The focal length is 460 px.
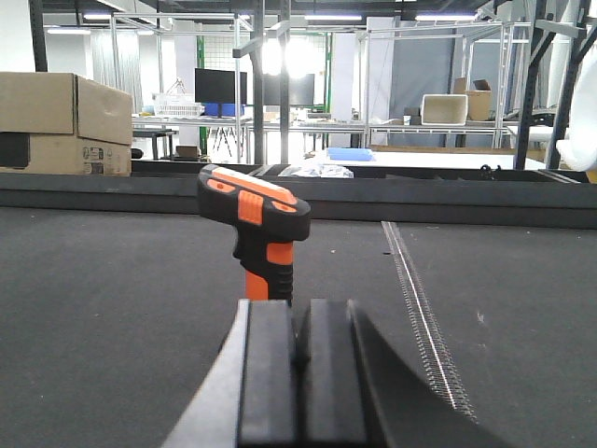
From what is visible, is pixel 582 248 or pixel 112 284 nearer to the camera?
pixel 112 284

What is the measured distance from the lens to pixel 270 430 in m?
0.103

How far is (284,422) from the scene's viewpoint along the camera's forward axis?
10.6 centimetres

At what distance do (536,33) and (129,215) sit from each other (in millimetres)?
1737

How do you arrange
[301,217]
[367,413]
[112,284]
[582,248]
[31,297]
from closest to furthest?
[367,413] < [301,217] < [31,297] < [112,284] < [582,248]

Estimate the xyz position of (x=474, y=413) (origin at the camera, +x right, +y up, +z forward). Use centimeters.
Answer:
(14.1, -16.5, 38.0)

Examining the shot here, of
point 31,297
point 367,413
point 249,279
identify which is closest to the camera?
point 367,413

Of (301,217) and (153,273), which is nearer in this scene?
(301,217)

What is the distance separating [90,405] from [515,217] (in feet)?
2.734

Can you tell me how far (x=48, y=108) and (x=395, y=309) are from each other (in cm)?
85.6

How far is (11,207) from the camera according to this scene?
102.7cm

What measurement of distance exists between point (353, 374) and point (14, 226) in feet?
3.206

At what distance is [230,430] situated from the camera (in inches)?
2.96

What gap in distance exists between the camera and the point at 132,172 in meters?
1.644

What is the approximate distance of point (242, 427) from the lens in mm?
76

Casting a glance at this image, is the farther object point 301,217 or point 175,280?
point 175,280

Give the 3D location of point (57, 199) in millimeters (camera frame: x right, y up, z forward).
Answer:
(-531, 23, 1019)

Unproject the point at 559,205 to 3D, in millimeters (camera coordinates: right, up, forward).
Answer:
(513, 8, 927)

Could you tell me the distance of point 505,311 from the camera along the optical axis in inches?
22.06

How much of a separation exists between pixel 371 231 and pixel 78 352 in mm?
556

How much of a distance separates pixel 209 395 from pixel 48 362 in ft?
1.427

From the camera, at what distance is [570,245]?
2.672 ft

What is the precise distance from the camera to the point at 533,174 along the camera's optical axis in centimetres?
174.4
